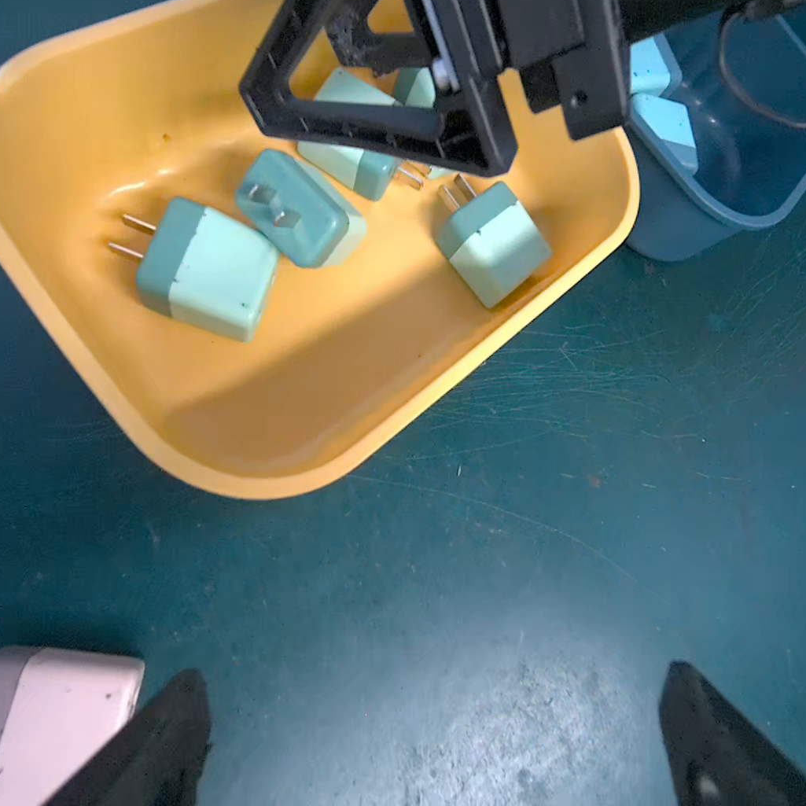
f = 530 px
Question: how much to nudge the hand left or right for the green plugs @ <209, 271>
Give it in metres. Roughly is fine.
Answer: Probably 0.09 metres to the left.

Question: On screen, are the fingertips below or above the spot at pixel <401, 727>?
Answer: The fingertips appear above the spot at pixel <401, 727> in the frame.

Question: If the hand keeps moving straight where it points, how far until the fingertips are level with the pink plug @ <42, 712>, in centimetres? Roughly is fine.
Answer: 3 centimetres ahead.

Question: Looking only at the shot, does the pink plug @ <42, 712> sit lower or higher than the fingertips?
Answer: The pink plug @ <42, 712> is lower in the shot.

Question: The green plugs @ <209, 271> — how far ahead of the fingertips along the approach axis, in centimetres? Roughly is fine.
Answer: 13 centimetres or so.

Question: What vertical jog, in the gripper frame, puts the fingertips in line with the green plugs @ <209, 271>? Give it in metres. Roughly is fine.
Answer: Move the gripper 0.03 metres up.

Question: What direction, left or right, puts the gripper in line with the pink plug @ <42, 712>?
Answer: For the pink plug @ <42, 712>, it's left.

